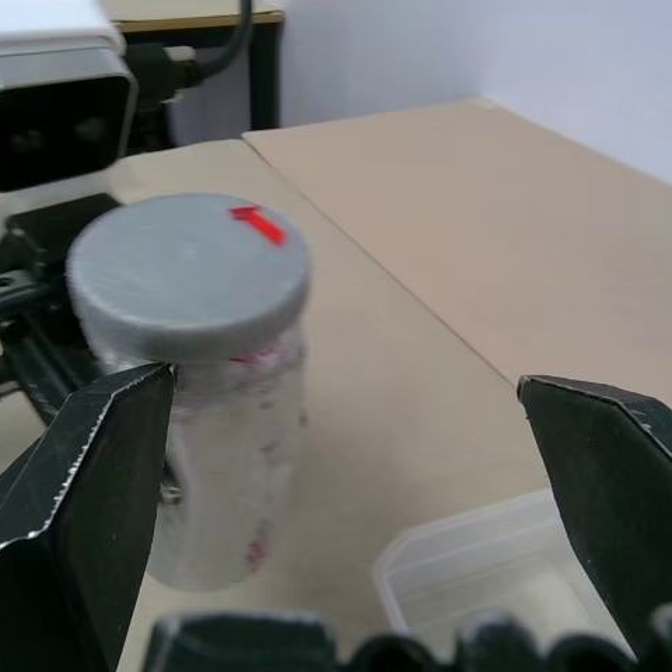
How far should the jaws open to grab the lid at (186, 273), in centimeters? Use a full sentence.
From the image, the width of the lid at (186, 273) is estimated at 4.8 centimeters.
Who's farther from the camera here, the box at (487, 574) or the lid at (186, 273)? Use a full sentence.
Depth comparison of the box at (487, 574) and the lid at (186, 273): the farther is the box.
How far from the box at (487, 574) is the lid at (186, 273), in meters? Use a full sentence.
A string stretched from the lid at (186, 273) to the box at (487, 574) would measure 0.224 meters.
